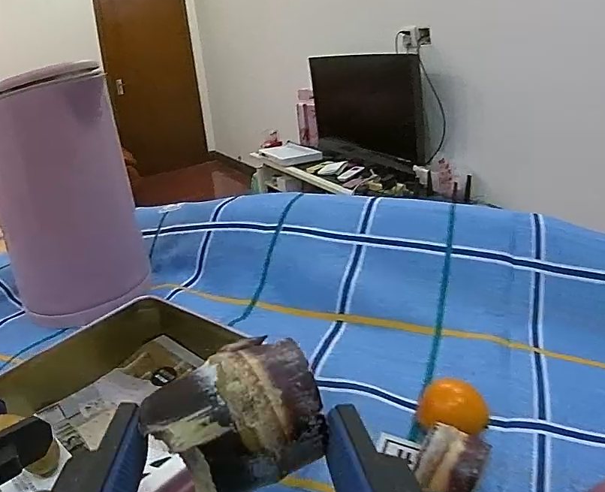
The point at <166, 201> — depth, in meters?
3.39 m

What is the depth value of the point at <248, 143>, in meters?
3.61 m

Need the closer of the point at <185, 28> and the point at <226, 292> to the camera.
The point at <226, 292>

Camera distance of the point at <389, 106>, in meters?
1.81 m

